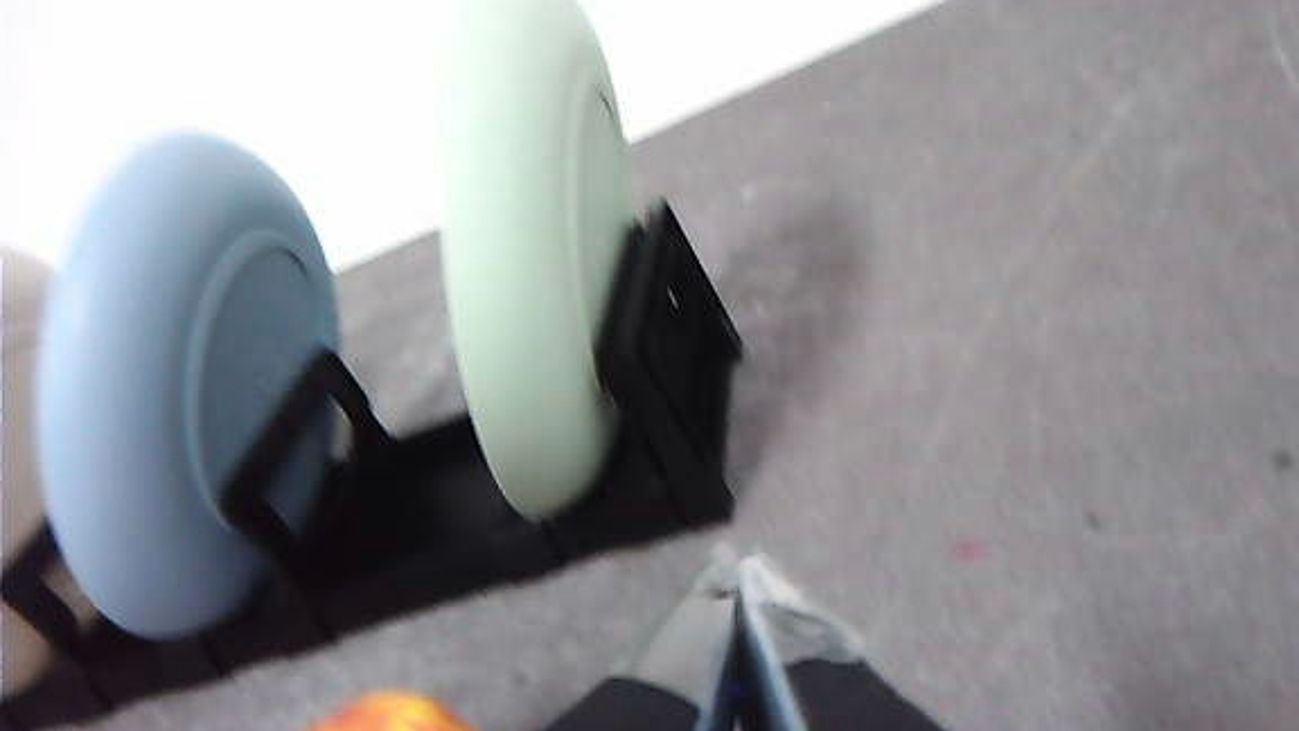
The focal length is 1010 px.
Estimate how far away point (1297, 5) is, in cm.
48.5
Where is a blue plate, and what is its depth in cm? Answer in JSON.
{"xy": [192, 298], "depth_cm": 35.6}
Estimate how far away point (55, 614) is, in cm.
43.1
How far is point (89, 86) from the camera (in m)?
0.761
